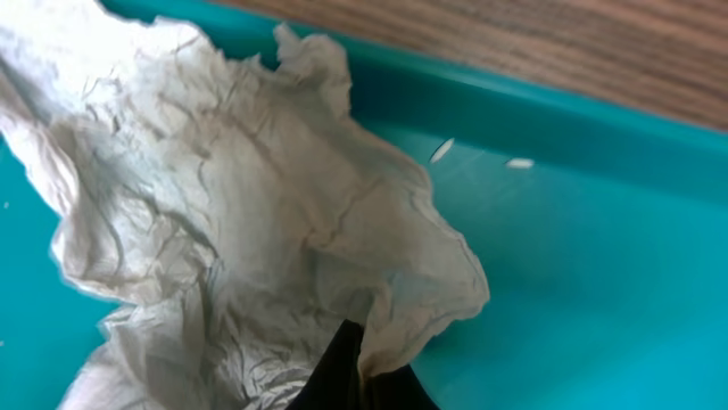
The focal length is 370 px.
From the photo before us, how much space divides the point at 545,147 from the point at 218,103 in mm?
85

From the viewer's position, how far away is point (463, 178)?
0.326 feet

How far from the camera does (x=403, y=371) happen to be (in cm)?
6.6

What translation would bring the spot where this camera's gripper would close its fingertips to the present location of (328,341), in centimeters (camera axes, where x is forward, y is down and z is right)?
(0.1, 0.1, -0.9)

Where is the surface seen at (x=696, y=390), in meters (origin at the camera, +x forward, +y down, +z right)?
(0.109, 0.055, 0.099)

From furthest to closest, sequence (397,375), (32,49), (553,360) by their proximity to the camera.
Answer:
(553,360) → (32,49) → (397,375)

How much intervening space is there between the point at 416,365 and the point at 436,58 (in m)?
0.086

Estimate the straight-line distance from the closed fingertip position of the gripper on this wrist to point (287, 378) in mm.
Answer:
23

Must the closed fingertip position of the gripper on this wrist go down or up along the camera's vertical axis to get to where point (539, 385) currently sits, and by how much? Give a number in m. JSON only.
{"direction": "down", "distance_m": 0.020}

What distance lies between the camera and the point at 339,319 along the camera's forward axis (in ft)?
0.314

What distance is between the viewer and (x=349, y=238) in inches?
3.66

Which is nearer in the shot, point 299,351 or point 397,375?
point 397,375

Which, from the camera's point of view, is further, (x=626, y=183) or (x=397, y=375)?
(x=626, y=183)

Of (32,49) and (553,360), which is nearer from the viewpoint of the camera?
(32,49)

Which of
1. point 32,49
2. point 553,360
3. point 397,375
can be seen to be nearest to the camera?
point 397,375

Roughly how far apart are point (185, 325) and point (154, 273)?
0.016 meters

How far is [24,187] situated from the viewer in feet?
0.318

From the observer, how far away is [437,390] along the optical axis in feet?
0.359

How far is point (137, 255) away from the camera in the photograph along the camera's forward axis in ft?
0.306

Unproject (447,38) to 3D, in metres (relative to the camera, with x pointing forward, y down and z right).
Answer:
(0.098, -0.045, 0.022)

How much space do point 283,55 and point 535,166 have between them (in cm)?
7.1

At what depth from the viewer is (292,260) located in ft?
0.305

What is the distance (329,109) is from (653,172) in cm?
8.9

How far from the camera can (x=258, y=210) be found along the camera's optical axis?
3.61 inches

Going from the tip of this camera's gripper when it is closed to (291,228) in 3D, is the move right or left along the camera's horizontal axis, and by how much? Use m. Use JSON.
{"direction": "left", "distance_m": 0.017}

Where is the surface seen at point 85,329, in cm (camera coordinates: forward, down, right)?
(10.5, 3.5, -8.0)
